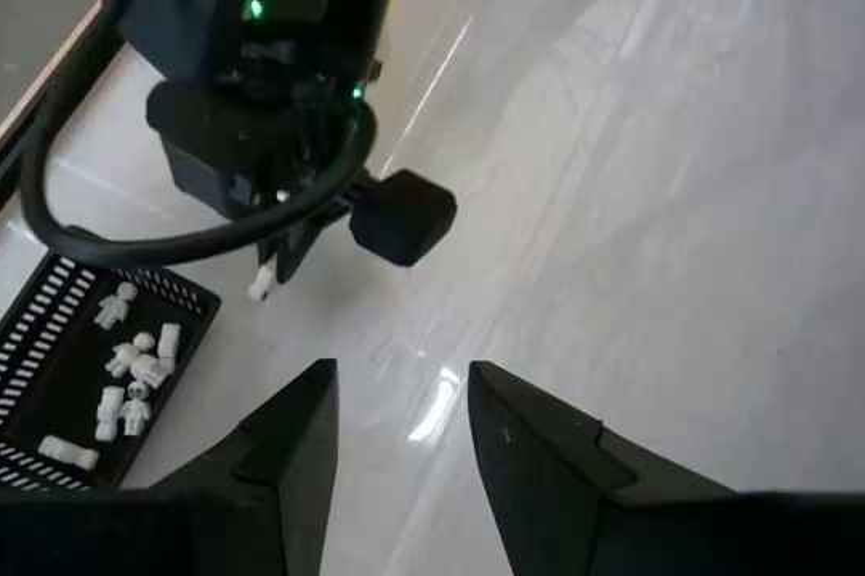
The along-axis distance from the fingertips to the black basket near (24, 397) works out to 0.202 m.
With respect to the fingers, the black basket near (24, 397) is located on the left.
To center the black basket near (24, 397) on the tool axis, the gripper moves 0.234 m to the left and 0.128 m down.
